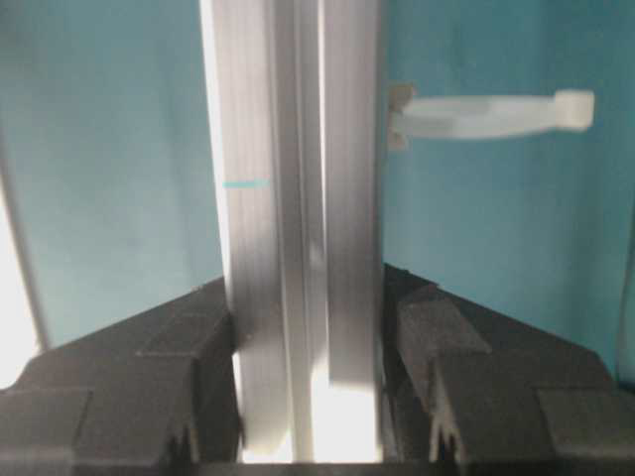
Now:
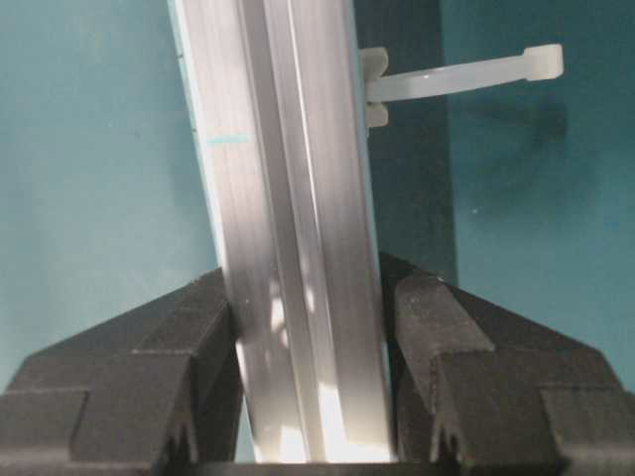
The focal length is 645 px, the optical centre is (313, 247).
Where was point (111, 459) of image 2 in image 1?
on the gripper
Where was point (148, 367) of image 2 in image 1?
on the gripper
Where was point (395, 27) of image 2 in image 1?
out of view
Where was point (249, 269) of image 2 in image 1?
moved
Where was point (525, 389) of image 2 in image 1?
on the gripper
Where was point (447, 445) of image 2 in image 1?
on the gripper
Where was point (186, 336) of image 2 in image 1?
on the gripper
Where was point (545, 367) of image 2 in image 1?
on the gripper
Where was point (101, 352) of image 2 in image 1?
on the gripper
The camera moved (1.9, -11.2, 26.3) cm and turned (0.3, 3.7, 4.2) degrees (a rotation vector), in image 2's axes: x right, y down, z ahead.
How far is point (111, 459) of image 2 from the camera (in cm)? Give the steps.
In image 1: it moves with the camera, so can't triangulate
Depth by eye ≈ 7.9 cm
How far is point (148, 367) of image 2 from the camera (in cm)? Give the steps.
In image 1: it moves with the camera, so can't triangulate
Depth by eye ≈ 8.7 cm
